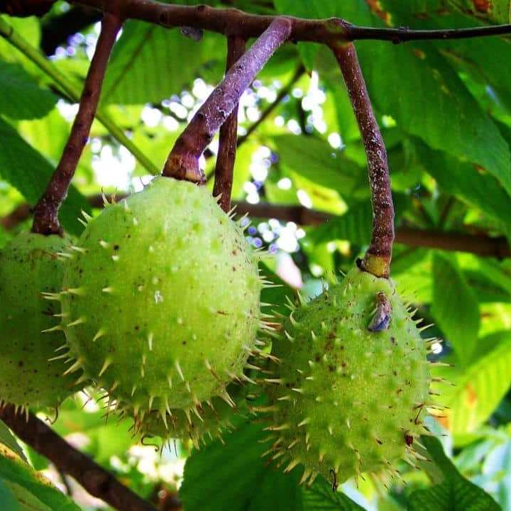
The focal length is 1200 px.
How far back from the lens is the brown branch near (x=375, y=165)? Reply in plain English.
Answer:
Relative to the camera, the brown branch near (x=375, y=165) sits at a depth of 0.275 m.
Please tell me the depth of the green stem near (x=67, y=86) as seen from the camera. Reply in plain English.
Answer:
The range from the camera to the green stem near (x=67, y=86) is 0.340 m.
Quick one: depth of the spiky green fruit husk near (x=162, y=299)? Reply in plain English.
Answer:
Measured from the camera, the spiky green fruit husk near (x=162, y=299) is 0.245 m away.
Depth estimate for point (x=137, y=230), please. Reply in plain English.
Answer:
The distance from the camera to point (x=137, y=230) is 0.250 m.
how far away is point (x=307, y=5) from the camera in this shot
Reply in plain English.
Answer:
The distance between the camera and point (x=307, y=5) comes out to 0.325 m.
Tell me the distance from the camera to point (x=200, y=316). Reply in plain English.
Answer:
The camera is separated from point (x=200, y=316) by 0.247 m.
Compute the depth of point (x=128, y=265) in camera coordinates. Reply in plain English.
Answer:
Along the camera's viewing axis, point (x=128, y=265) is 0.247 m out.
